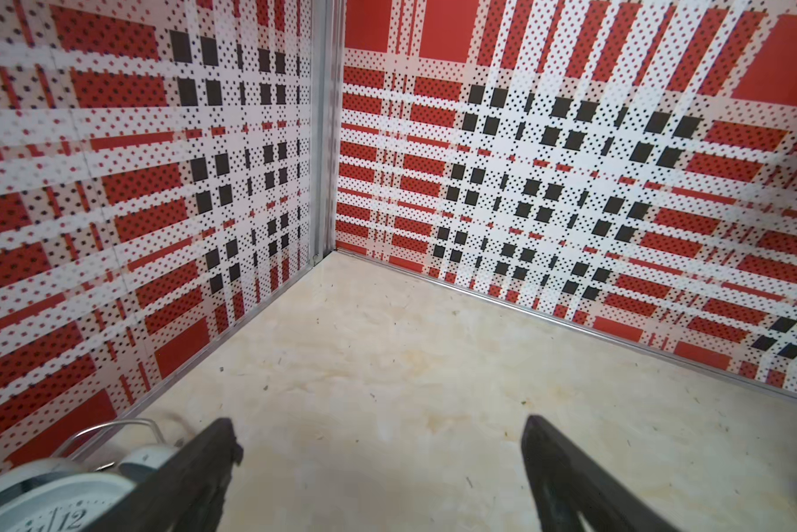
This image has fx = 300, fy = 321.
Q: Should the TCP slide left or right to align with the red rectangle located at column 193, row 338?
A: left
Q: How far does the arm still need to advance before the fingertips are even with the red rectangle located at column 193, row 338?
A: about 223 mm
